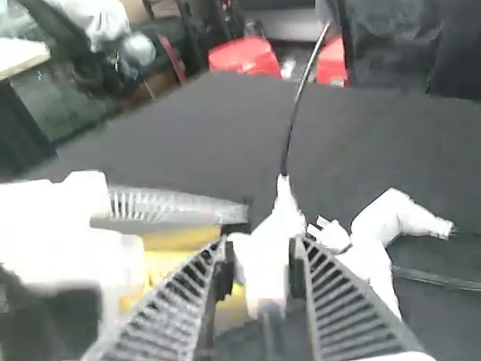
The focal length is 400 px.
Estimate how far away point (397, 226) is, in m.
0.316
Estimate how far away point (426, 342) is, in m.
0.249
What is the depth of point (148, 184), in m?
0.437
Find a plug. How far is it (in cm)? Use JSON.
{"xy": [392, 215], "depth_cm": 31.8}
